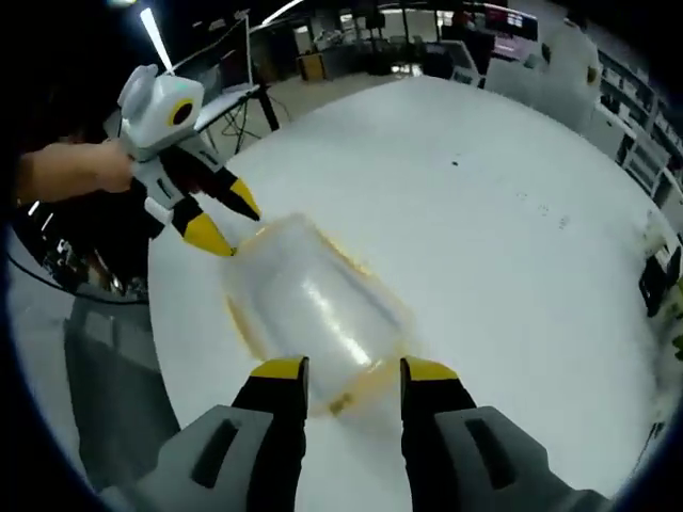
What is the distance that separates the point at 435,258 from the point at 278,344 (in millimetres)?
201

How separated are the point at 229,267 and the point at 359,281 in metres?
0.20

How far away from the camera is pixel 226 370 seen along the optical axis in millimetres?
218

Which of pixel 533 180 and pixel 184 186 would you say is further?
pixel 533 180

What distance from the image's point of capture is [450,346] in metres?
0.19

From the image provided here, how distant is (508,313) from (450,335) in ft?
0.23

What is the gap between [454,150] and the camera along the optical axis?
1.157ft

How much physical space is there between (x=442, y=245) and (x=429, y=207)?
0.07 meters

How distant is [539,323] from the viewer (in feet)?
0.57

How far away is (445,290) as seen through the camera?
22.3 cm

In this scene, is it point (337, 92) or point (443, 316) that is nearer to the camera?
point (443, 316)

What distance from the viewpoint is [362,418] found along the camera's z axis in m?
0.17

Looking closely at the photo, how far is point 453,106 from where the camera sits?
47.7 cm

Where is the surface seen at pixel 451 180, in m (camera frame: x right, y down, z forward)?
(0.155, -0.122, 0.309)

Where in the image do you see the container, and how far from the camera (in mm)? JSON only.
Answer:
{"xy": [310, 303], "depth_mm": 247}

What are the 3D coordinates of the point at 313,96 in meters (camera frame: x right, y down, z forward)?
(-0.629, -2.724, 3.024)

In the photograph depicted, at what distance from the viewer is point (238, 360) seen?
8.80 inches

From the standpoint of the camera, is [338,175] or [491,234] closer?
[491,234]
